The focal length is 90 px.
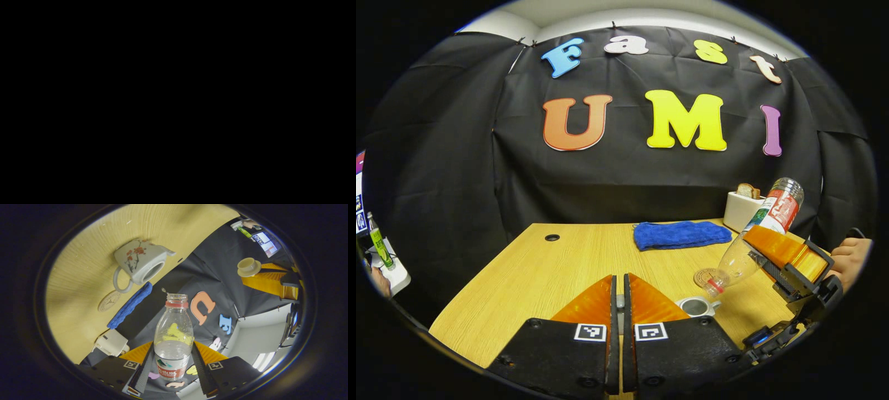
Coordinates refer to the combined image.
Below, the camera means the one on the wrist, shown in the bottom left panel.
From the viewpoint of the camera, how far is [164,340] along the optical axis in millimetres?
113

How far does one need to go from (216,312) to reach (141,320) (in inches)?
33.73

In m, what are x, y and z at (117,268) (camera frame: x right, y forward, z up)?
(-0.096, 0.120, 0.084)

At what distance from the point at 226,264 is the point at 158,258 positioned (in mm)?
1039

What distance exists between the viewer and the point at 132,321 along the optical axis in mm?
638

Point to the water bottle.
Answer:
(173, 334)

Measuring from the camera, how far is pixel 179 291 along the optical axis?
0.773 m

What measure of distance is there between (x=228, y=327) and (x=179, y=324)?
134.1cm

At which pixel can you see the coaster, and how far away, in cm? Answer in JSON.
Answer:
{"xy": [108, 300], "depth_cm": 21.3}

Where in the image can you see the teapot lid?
(248,266)

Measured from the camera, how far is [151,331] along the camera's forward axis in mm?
677

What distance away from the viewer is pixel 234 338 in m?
1.266

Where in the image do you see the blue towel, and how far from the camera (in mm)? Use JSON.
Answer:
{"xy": [129, 305], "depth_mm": 397}

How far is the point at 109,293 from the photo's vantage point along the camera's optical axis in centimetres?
19.2

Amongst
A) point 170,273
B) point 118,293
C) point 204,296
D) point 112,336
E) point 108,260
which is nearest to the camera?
point 108,260

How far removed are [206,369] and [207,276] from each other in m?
0.979

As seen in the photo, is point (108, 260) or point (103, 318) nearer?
point (108, 260)

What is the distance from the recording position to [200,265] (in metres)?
0.788

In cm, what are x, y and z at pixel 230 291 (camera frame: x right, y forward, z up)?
(78.3, 99.0, 29.5)

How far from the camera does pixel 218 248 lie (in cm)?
62.6

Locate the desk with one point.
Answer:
[89,247]

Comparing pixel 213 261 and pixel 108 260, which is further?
pixel 213 261
